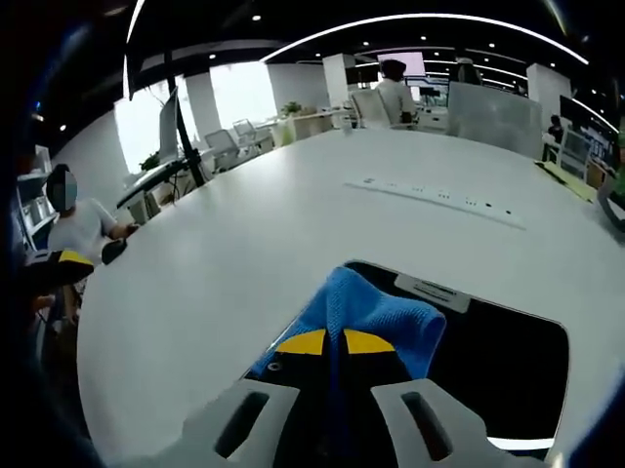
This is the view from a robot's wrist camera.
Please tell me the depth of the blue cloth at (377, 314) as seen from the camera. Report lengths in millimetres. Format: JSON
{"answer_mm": 109}
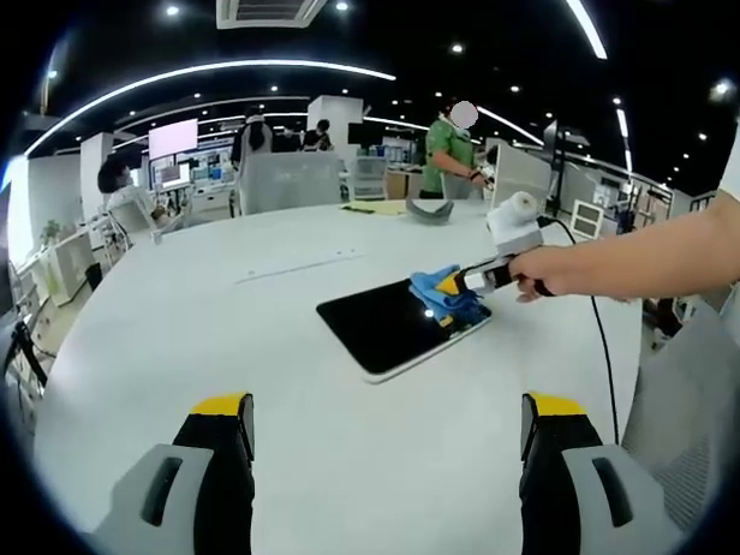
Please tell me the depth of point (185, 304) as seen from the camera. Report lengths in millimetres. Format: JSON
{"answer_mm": 356}
